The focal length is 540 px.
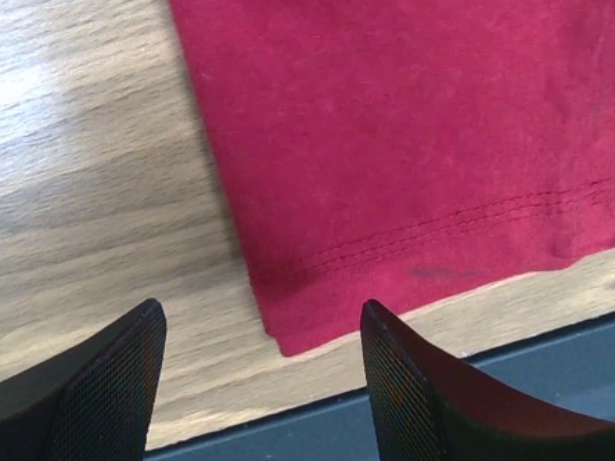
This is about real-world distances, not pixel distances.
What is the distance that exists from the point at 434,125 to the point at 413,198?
2.3cm

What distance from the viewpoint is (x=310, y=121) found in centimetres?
14.5

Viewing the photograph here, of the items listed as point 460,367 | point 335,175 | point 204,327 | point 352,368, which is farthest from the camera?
point 352,368

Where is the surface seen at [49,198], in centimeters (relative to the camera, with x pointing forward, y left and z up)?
(14.1, 6.9, 0.9)

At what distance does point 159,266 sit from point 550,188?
124 mm

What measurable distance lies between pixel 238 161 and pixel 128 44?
40mm

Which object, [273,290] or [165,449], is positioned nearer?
[273,290]

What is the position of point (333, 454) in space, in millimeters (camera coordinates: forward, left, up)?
(231, -11, -96)

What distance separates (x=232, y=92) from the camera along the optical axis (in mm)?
135

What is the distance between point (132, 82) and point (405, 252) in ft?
0.314

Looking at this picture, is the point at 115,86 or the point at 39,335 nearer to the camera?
the point at 115,86

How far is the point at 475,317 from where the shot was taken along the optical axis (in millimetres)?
205

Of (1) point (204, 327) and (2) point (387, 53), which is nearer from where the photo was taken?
(2) point (387, 53)

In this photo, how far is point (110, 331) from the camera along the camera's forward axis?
11.5 centimetres

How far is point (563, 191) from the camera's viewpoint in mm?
175

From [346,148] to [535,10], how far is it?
59 mm

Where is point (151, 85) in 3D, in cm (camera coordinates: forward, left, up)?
(13.2, 3.8, 3.6)

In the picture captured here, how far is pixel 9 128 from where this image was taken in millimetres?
129

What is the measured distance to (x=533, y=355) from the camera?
8.86 inches

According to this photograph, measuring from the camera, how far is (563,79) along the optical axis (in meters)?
0.156

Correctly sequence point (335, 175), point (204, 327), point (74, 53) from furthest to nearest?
point (204, 327) > point (335, 175) > point (74, 53)

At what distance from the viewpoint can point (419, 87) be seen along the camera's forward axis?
0.147m
